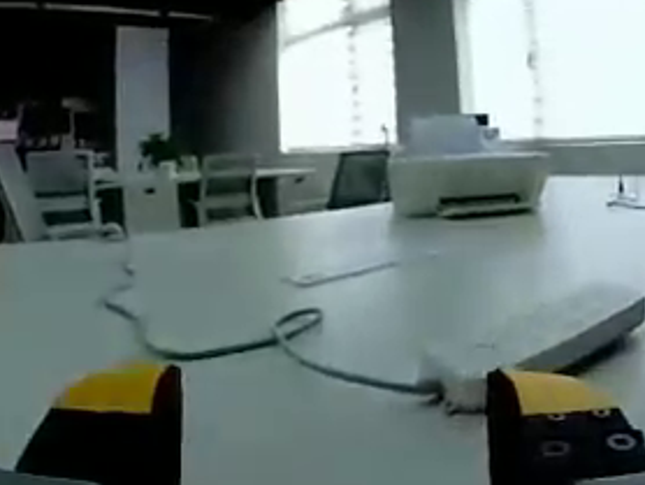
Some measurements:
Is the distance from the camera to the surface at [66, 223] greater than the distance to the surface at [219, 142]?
No
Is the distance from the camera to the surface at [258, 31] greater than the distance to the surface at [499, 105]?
Yes
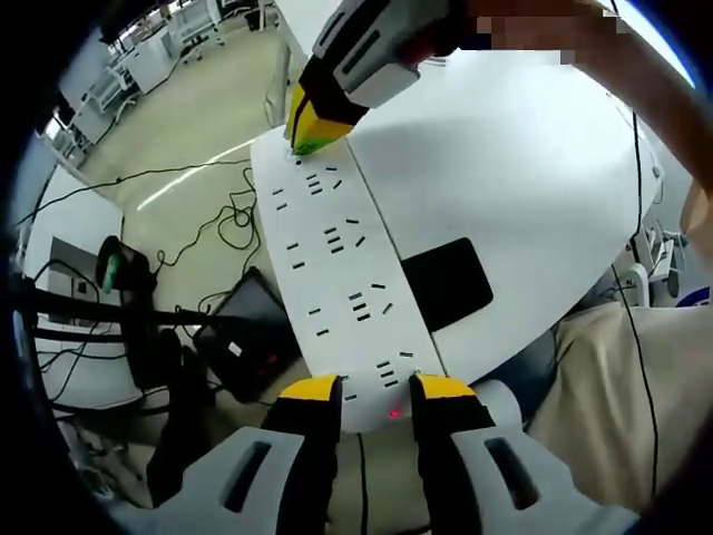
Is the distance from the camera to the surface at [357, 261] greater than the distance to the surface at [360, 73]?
Yes
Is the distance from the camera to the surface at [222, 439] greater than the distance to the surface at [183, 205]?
No
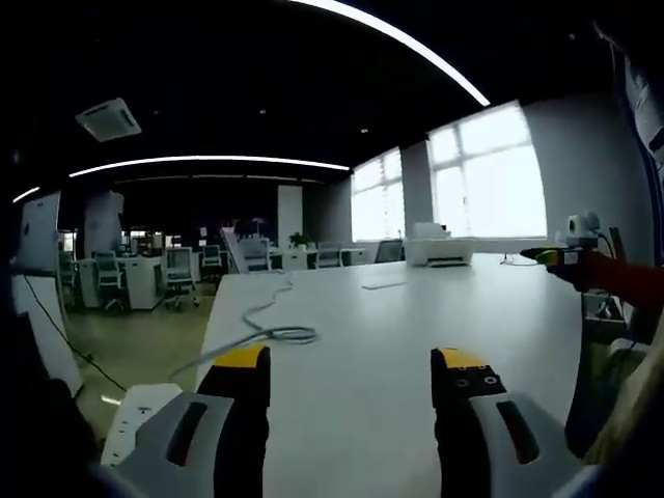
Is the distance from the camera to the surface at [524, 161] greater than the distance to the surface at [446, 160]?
No
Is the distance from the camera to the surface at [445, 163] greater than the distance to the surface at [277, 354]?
Yes
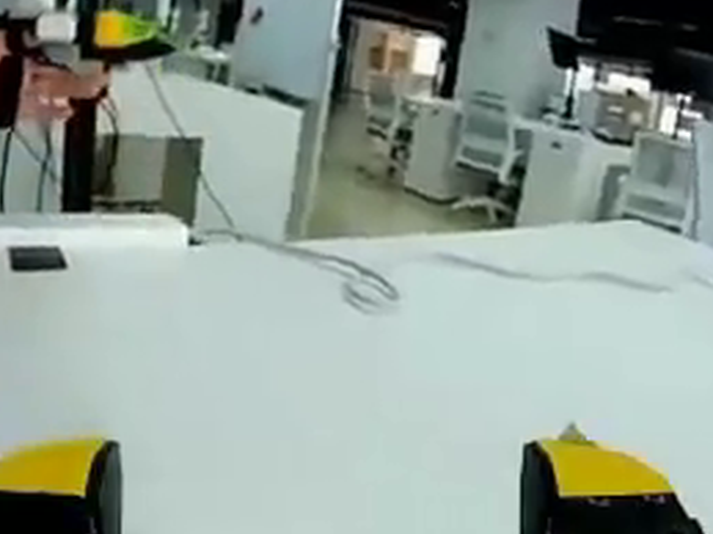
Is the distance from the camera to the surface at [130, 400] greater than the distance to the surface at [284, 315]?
No
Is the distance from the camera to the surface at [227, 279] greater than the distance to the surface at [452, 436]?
Yes
